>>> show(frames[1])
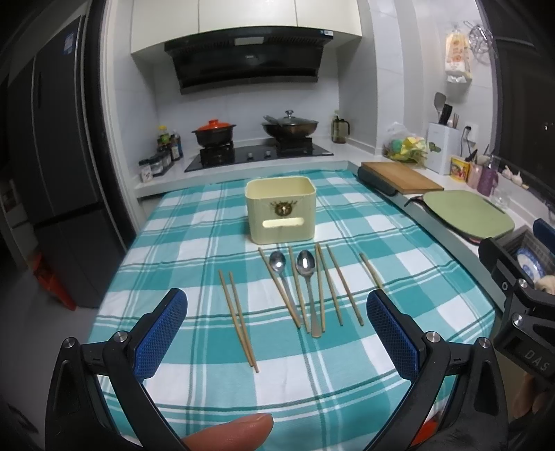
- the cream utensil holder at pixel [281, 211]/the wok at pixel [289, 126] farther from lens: The wok
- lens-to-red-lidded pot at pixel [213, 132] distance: 98cm
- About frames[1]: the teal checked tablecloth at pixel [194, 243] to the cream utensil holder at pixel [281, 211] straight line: 25cm
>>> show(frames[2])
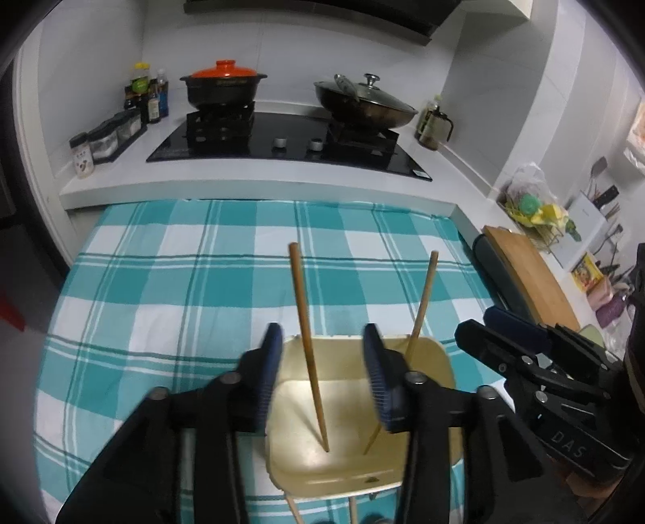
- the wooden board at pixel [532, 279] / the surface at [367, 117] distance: 56cm
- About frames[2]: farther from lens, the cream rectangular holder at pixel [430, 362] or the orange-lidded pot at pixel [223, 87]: The orange-lidded pot
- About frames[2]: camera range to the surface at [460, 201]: 58cm
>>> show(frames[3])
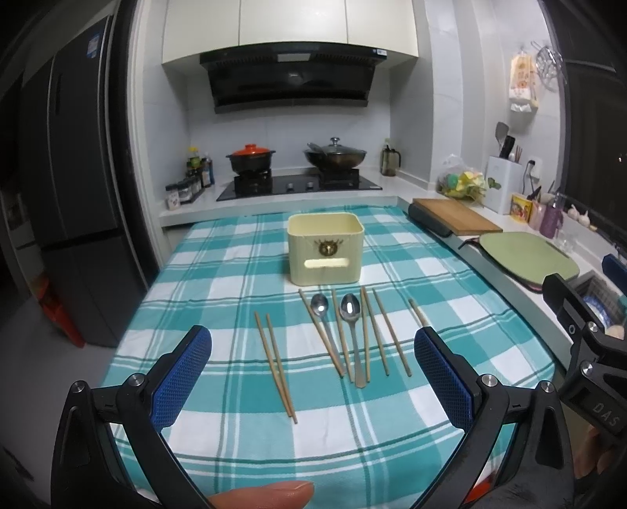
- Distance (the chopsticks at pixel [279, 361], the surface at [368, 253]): 40cm
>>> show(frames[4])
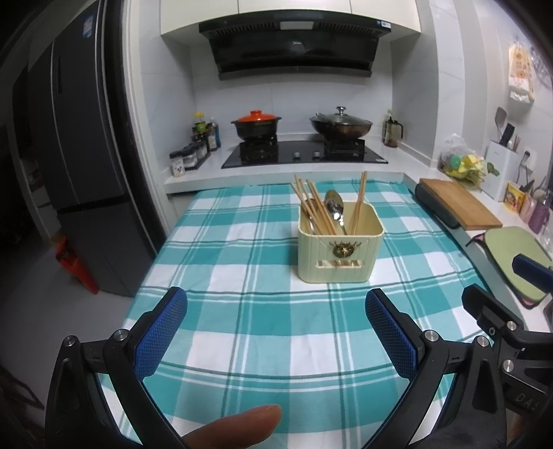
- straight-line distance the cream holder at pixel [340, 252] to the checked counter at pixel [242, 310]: 21cm
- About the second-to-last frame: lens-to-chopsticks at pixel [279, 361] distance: 35cm
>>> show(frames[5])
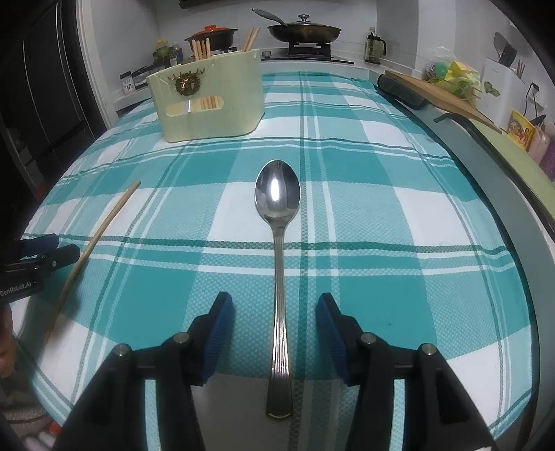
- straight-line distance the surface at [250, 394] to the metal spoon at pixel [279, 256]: 10cm
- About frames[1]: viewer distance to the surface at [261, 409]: 20cm
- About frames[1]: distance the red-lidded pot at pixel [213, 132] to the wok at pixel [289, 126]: 39cm
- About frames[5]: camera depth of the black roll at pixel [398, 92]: 35cm
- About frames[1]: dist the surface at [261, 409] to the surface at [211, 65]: 141cm
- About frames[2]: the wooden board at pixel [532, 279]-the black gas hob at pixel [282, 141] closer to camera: The wooden board
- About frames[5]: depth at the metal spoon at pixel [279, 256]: 15cm
